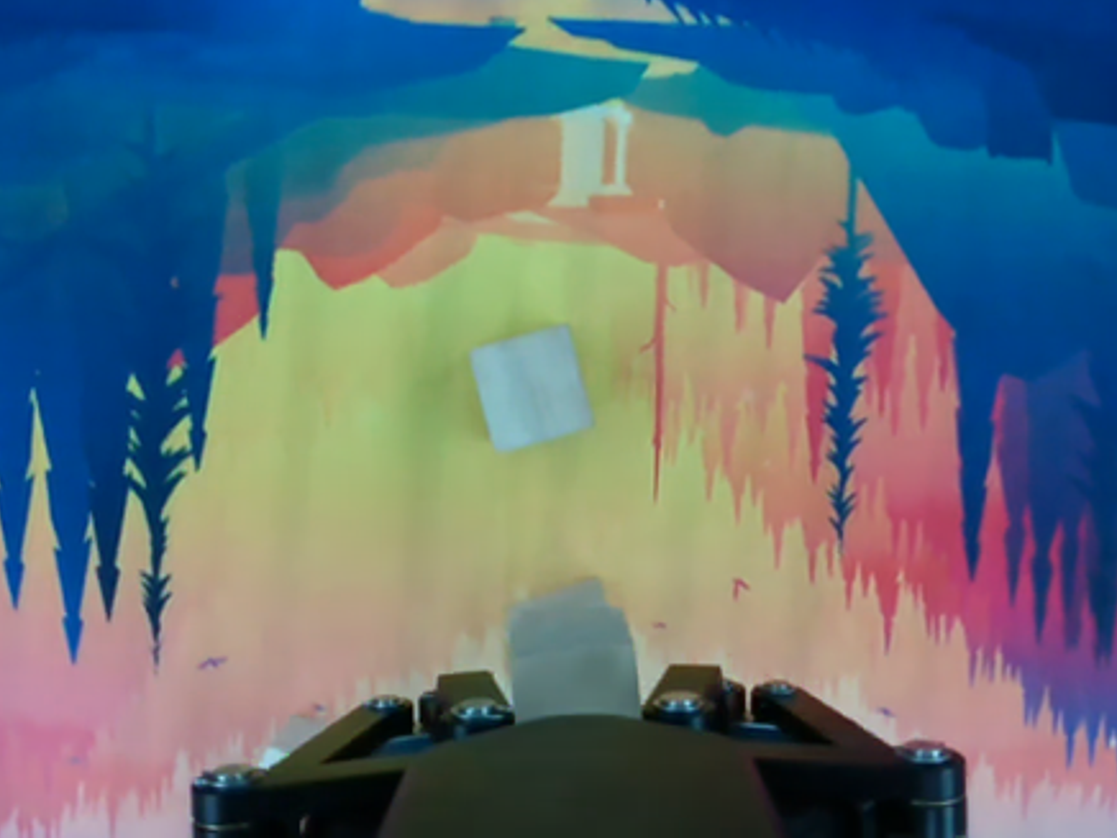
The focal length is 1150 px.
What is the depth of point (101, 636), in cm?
35.0
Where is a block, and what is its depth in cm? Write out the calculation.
Location: (529, 375)
Edges: (517, 336), (545, 440)
Size in the image = sqrt((545 - 517)**2 + (440 - 336)**2) = 108 px
Real size ~ 3.0 cm
Depth = focal length * real size / size in the image = 1150 * 3.0 / 108 = 31.9 cm
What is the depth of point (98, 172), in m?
0.342
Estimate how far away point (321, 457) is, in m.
0.351
